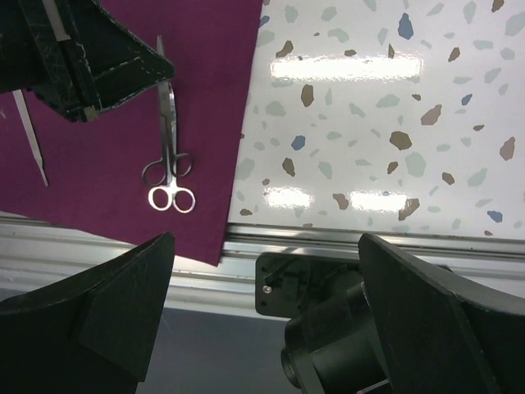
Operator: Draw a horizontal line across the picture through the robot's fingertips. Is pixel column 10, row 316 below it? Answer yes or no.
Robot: yes
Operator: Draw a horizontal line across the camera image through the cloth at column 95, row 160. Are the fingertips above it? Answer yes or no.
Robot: no
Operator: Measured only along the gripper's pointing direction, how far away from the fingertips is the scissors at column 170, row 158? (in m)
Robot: ~0.171 meters
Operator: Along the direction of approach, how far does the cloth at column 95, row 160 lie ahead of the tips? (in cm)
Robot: ~18.3 centimeters
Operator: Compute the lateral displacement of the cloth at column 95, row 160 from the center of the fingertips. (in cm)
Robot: left: 19.3 centimeters
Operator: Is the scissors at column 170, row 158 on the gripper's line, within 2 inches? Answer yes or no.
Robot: no
